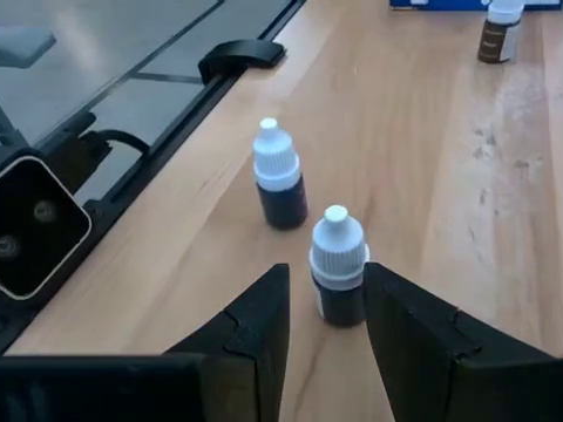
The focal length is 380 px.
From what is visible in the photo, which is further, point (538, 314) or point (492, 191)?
point (492, 191)

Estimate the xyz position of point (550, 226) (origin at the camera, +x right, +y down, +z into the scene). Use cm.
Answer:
(10.4, 0.6, 14.3)

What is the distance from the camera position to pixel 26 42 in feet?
1.908

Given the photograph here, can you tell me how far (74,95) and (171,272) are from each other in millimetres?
2259

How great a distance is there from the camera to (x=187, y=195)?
0.619 feet

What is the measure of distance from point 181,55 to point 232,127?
7.464 feet

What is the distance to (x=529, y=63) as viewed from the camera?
0.725 feet

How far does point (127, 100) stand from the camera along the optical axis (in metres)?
1.961

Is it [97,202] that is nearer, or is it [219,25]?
[97,202]

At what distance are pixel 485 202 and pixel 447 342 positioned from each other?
0.114 metres

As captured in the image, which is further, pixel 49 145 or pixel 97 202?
pixel 97 202

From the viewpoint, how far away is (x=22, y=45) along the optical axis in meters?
0.578

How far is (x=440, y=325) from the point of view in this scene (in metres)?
0.067

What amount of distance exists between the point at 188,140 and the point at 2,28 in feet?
1.986

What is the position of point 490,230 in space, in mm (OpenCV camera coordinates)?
(82, 8, 146)

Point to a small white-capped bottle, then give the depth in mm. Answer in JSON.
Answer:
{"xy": [339, 281], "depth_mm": 109}

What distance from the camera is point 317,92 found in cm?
23.5

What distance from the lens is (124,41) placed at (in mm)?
2458
